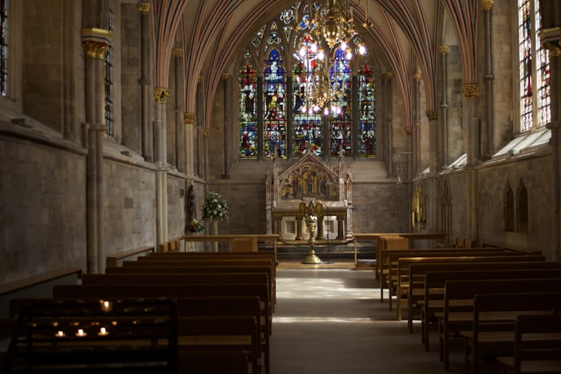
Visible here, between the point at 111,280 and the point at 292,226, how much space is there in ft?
71.6

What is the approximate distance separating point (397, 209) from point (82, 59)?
2133 centimetres

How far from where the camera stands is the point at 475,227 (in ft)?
67.7

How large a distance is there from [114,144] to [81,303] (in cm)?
1444

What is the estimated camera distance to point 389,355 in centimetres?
901

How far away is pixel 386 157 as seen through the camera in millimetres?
34004

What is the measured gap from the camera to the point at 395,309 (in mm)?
13253

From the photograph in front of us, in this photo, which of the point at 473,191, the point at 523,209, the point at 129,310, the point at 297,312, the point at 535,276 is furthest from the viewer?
the point at 473,191

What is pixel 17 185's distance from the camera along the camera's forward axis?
35.7ft

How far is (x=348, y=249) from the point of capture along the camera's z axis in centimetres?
2834

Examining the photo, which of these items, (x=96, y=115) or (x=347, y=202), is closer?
(x=96, y=115)

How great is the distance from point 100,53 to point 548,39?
8.31 metres

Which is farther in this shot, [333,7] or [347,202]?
[347,202]

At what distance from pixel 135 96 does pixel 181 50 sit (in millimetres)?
5625

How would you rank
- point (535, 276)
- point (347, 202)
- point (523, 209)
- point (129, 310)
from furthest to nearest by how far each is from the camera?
1. point (347, 202)
2. point (523, 209)
3. point (535, 276)
4. point (129, 310)

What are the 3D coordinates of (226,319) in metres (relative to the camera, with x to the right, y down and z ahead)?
(-0.41, 1.01, 6.00)

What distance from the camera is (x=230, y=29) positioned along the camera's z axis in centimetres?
3131

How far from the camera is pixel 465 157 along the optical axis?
79.5ft

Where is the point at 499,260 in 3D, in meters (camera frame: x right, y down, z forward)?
(3.48, 1.17, 12.30)

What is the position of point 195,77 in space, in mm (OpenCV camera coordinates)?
(-2955, -3806, 26939)

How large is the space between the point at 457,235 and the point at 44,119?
13.7 meters

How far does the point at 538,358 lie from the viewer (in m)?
5.78

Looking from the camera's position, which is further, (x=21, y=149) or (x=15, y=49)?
(x=15, y=49)
